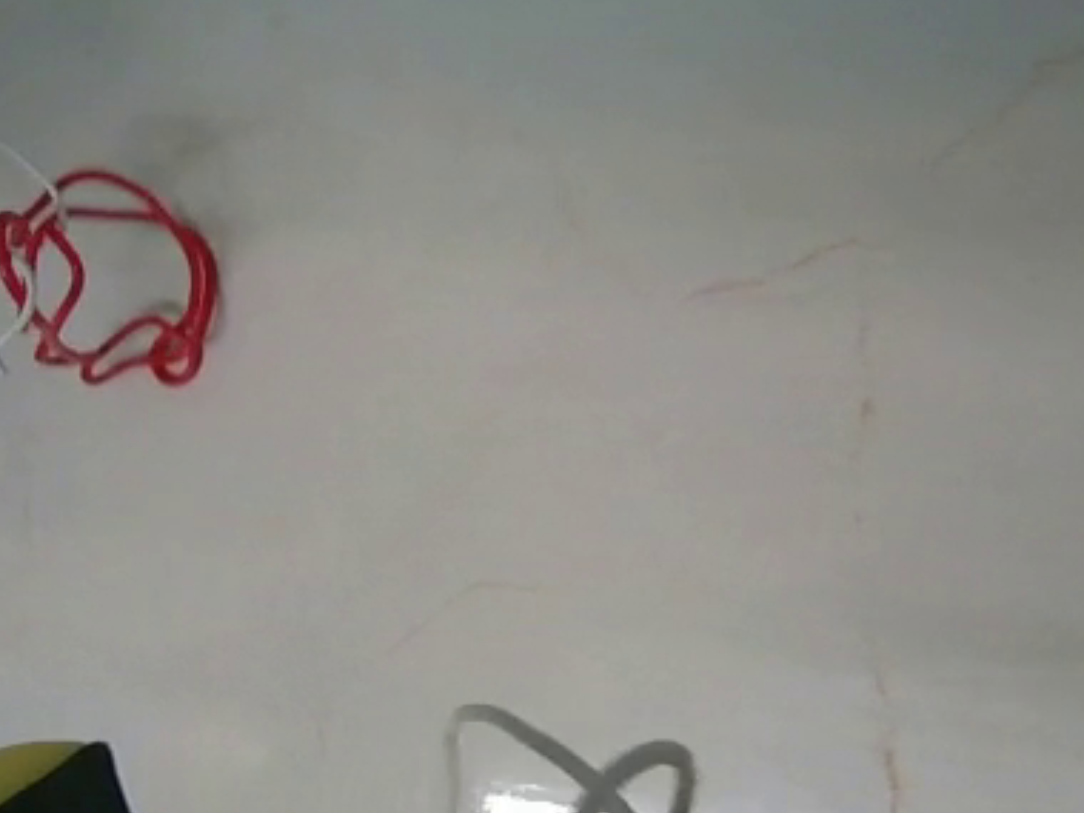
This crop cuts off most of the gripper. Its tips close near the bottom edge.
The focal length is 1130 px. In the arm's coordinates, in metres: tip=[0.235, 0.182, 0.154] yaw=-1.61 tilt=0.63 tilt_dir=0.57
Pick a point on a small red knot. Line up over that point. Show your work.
Small red knot: at (104, 280)
Spot straight below the gripper: (930, 594)
Error right in the picture ≈ -0.233 m
Error up in the picture ≈ 0.076 m
Picture right, in the arm's axes = (cos(yaw), sin(yaw)) = (cos(-1.61), sin(-1.61)) = (-0.039, -0.999)
Picture up, in the arm's axes = (-sin(yaw), cos(yaw)) = (0.999, -0.039)
Move = error right · picture right + error up · picture up = -0.233 · (-0.039, -0.999) + 0.076 · (0.999, -0.039) = (0.085, 0.230) m
Target = tip + move = (0.235, 0.182) + (0.085, 0.230) = (0.320, 0.412) m
Distance to move = √(0.085² + 0.230²) = 0.245 m
Already lined up (within 0.02 m)? 0.245 ≥ 0.02, so no
